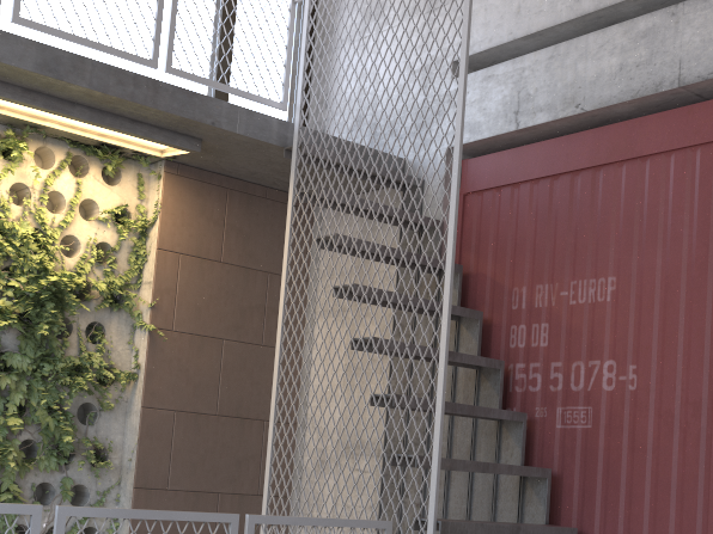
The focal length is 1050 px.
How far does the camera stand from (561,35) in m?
6.28

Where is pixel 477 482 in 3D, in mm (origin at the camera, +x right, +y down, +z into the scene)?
(687, 1222, 5942)

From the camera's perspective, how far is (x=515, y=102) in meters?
6.28

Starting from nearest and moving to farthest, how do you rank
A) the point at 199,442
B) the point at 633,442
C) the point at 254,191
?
the point at 633,442
the point at 199,442
the point at 254,191

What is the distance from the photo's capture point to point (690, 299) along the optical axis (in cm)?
530

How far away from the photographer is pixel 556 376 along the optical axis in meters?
5.81

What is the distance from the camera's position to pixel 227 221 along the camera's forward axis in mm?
6941

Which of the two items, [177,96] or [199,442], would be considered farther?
[199,442]

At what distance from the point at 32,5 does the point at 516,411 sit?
3780 millimetres

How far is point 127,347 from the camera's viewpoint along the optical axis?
656 cm

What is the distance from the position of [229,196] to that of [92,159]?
94cm

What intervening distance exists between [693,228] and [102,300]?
3.45 m

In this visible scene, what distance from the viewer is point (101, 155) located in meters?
6.45

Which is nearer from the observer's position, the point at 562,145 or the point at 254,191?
the point at 562,145

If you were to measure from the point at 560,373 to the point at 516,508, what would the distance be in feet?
2.54

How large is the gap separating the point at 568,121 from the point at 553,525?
2226 mm

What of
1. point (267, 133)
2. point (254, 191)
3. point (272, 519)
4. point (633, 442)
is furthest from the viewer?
point (254, 191)

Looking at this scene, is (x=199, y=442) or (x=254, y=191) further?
(x=254, y=191)

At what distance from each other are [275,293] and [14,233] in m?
1.83

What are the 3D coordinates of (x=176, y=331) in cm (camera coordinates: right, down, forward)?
(-115, 41, 660)

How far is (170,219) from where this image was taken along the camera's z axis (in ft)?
21.8

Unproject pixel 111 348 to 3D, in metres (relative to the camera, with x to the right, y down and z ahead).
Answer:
(-1.54, 0.51, 6.49)

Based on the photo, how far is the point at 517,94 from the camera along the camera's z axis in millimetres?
6275
